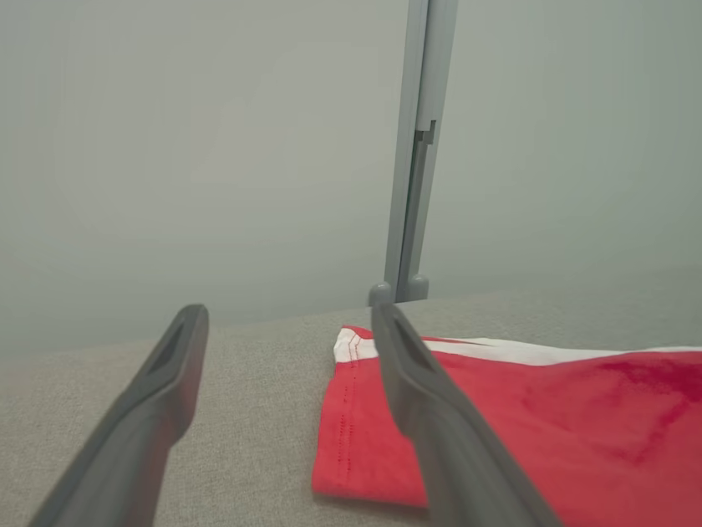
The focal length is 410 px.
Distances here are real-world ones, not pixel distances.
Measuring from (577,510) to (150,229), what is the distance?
562 mm

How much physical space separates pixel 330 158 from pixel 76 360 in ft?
1.433

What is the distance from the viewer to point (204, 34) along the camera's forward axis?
502 millimetres

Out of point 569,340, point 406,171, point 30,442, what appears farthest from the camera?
point 406,171

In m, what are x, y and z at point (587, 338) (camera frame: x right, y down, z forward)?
(0.202, 0.065, 0.375)

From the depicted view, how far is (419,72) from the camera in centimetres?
63.2

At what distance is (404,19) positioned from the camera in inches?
23.16

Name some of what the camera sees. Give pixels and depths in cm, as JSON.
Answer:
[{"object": "shorts", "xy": [597, 436], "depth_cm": 23.9}, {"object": "grey metal post", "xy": [418, 135], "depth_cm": 68.0}, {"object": "plain pale grey wall", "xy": [98, 135], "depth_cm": 49.4}]

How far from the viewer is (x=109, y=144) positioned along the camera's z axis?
502mm

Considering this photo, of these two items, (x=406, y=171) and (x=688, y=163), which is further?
(x=688, y=163)

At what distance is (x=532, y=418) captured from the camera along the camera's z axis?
251mm

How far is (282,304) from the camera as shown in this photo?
68.7 cm

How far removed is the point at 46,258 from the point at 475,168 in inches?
26.62

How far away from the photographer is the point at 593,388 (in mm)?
270

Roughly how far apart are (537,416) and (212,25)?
0.540 meters

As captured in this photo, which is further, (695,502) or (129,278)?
(129,278)

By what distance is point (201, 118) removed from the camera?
0.535 metres

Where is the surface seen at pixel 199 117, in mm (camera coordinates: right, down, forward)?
(-201, -194, 534)
